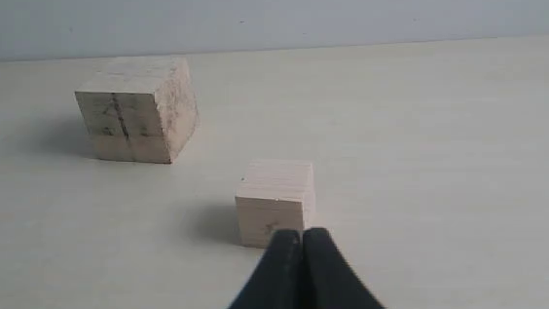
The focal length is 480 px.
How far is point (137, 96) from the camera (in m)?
0.432
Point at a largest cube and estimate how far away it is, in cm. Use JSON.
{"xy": [137, 105], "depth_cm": 43.5}
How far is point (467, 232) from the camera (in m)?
0.369
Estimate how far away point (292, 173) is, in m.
0.357
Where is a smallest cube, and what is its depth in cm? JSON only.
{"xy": [274, 198], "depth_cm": 33.9}
